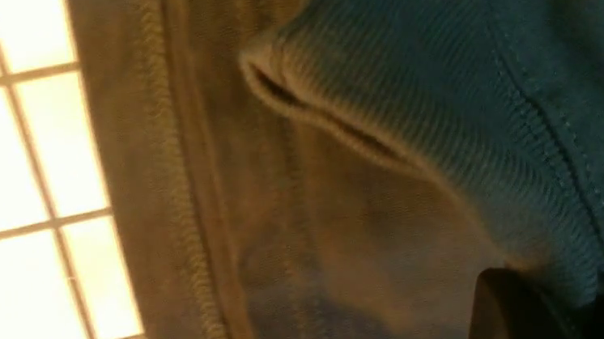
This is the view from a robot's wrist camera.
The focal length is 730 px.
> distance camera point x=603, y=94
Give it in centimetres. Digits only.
17.0
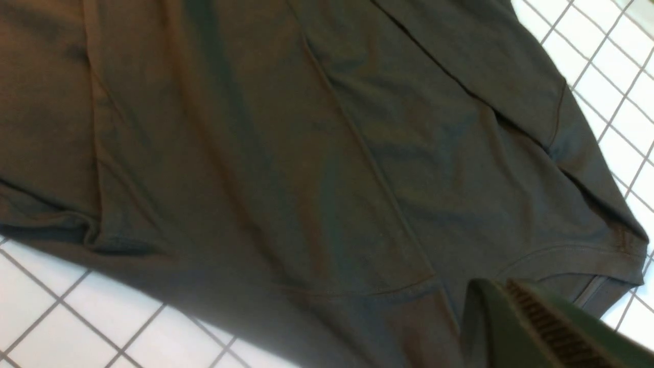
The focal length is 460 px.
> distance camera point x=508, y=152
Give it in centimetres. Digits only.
38.9
